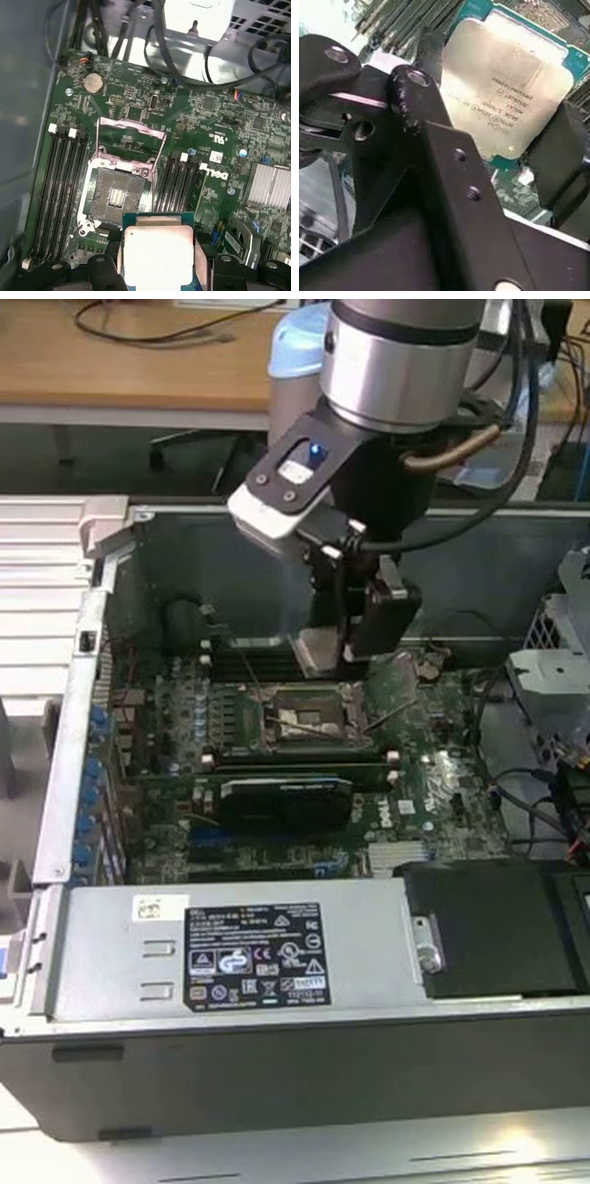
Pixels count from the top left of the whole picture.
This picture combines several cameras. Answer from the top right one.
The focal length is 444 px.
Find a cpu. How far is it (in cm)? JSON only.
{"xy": [511, 83], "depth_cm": 14.1}
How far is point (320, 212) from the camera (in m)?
0.328
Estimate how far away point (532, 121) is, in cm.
14.7
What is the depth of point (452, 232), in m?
0.068
